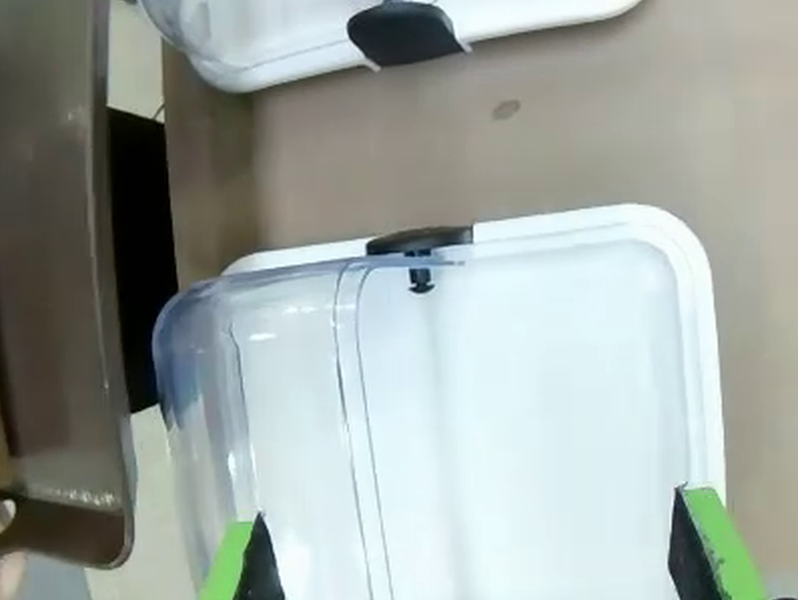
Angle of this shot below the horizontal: 72°
